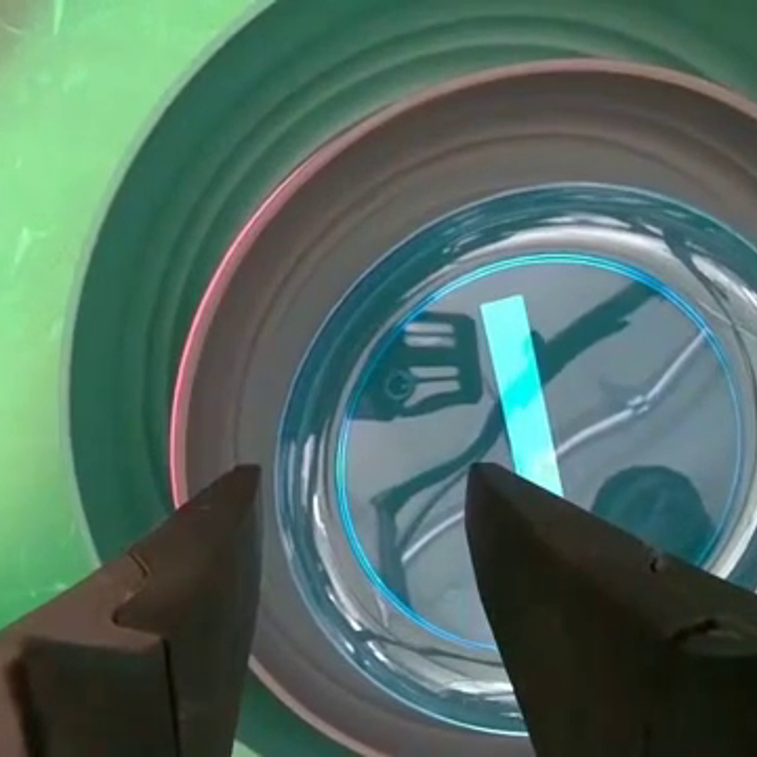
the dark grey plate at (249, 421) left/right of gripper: left
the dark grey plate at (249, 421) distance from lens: 174 millimeters
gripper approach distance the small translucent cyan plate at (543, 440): 70 millimeters
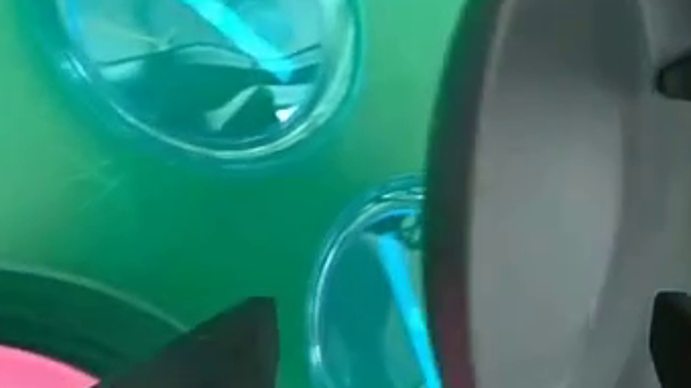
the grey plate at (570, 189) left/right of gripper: right
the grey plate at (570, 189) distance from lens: 239 millimeters
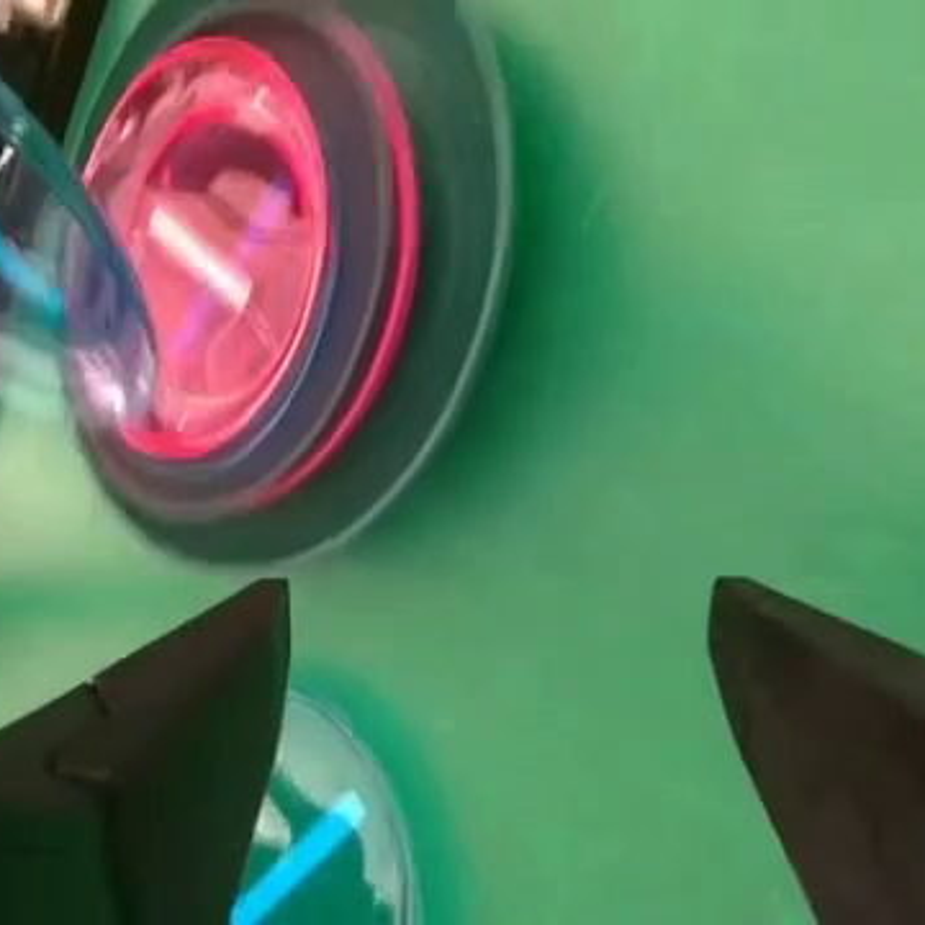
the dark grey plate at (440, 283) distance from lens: 274 millimeters
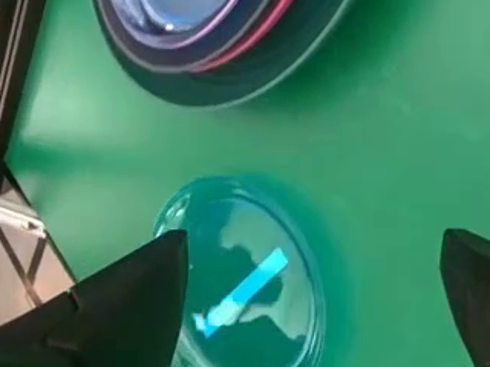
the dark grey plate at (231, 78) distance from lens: 288 millimeters
